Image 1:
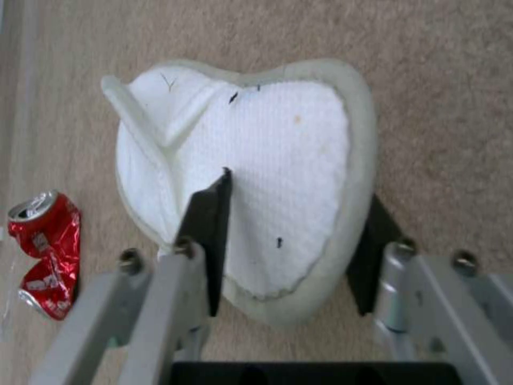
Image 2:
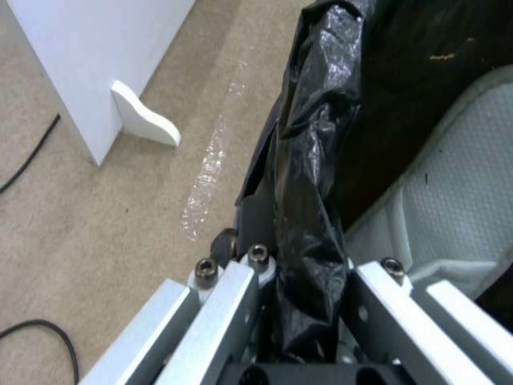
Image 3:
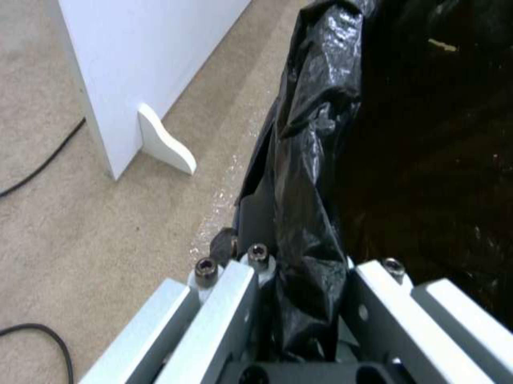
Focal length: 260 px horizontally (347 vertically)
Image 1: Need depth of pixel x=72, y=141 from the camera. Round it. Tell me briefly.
Estimated at 0.38 m.

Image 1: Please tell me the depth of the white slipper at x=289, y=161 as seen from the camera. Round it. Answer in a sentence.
The camera is 0.11 m from the white slipper at x=289, y=161.

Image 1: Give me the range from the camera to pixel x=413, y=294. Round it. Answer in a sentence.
The depth is 0.08 m.

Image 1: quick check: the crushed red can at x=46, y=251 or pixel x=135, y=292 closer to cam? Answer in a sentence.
Pixel x=135, y=292 is nearer the lens.

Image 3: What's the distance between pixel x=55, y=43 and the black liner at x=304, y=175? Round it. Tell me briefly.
1.00 m

